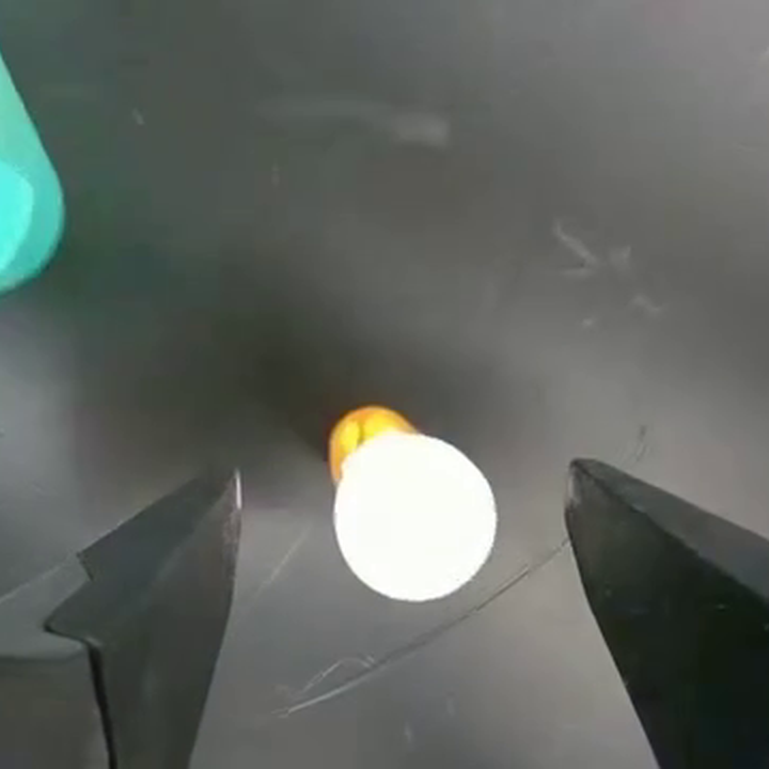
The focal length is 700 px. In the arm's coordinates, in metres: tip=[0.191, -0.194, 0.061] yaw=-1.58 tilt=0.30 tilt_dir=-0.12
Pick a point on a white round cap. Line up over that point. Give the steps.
White round cap: pixel (415, 520)
Going straight down, the gripper lands at: (407, 479)
Offset right in the image ≈ 0.001 m
Offset up in the image ≈ -0.007 m
Image right, in the arm's axes = (cos(yaw), sin(yaw)) = (cos(-1.58), sin(-1.58)) = (-0.009, -1.000)
Image up, in the arm's axes = (-sin(yaw), cos(yaw)) = (1.000, -0.009)
Move = offset right × image right + offset up × image up = 0.001 × (-0.009, -1.000) + (-0.007) × (1.000, -0.009) = (-0.007, -0.001) m
Target = tip + move = (0.191, -0.194) + (-0.007, -0.001) = (0.184, -0.195) m
Length of the move = √((-0.007)² + (-0.001)²) = 0.007 m
Lined up before moving (within 0.02 m)? 0.007 < 0.02, so yes
